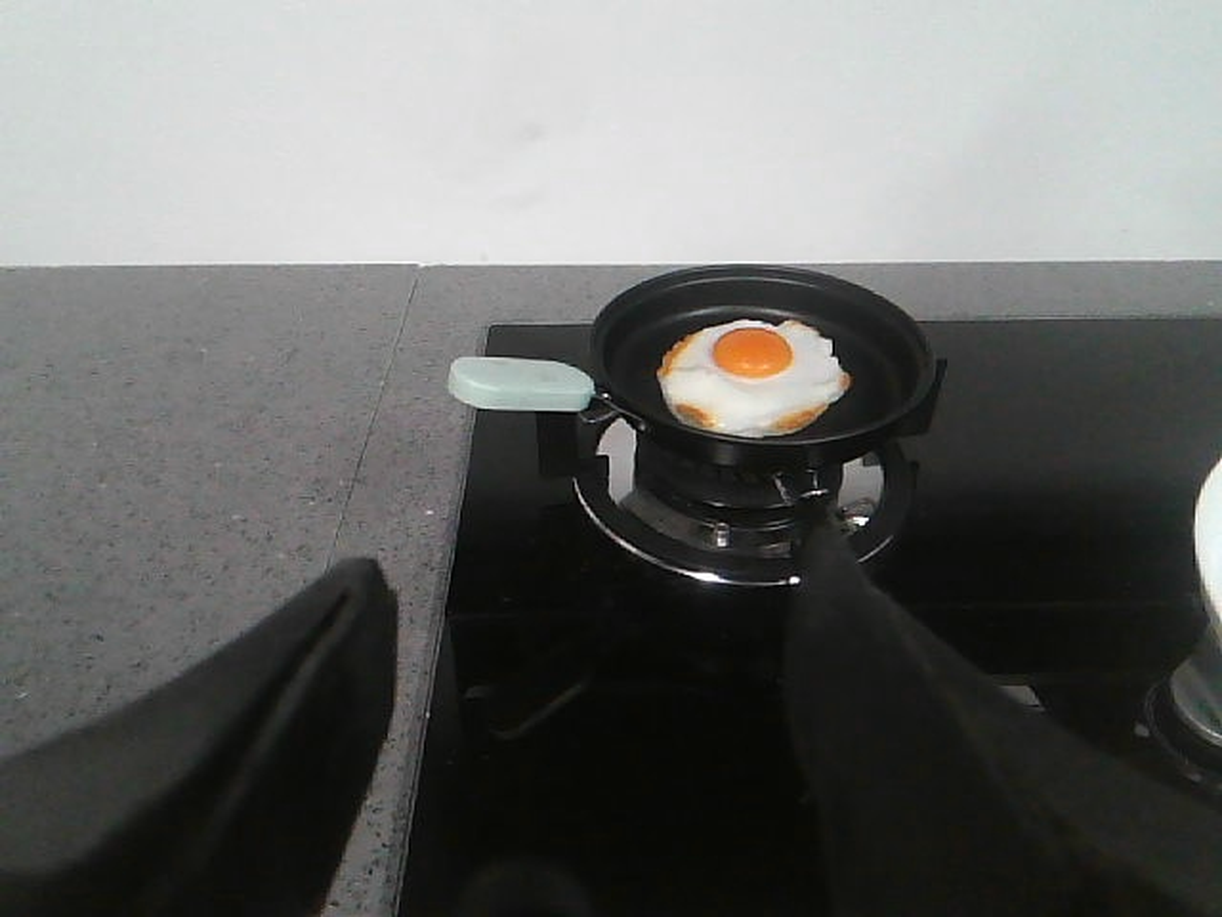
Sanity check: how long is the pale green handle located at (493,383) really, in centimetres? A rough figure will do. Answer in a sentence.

The maximum extent of the pale green handle located at (493,383) is roughly 6 cm.

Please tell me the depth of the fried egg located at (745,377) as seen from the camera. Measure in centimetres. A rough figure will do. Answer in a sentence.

The camera is separated from the fried egg located at (745,377) by 45 cm.

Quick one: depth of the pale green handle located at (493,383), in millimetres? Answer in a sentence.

The distance between the lens and the pale green handle located at (493,383) is 373 mm.

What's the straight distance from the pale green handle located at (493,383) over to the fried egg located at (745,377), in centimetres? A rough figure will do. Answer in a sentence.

The pale green handle located at (493,383) and the fried egg located at (745,377) sit about 14 cm from each other.

